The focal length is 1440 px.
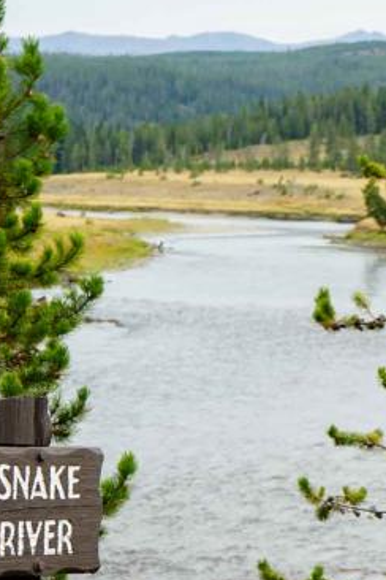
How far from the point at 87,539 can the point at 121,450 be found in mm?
22731

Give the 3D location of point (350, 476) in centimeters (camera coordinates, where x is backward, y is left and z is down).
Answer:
(-2670, -293, 347)

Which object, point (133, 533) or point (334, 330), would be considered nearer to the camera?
point (334, 330)

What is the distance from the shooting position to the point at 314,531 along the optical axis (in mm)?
23401

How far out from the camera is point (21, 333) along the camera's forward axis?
9.58 metres

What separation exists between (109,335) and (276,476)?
21.0 metres

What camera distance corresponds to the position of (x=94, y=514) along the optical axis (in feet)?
19.4

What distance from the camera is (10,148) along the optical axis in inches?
387

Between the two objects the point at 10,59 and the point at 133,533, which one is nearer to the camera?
the point at 10,59

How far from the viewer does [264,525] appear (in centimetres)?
2372

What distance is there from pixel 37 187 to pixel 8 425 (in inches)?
163

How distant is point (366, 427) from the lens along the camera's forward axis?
106 feet

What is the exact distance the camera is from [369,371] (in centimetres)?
4184

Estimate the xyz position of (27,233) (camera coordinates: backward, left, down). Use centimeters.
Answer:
(-972, 109, -36)

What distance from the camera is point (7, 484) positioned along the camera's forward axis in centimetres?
571

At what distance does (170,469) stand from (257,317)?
83.5ft

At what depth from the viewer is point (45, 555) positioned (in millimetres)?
5778

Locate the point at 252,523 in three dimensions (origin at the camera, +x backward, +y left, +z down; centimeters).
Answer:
(-2383, -98, 388)

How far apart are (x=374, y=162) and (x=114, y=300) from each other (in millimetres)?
49020

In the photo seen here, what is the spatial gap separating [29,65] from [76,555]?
4.43 meters
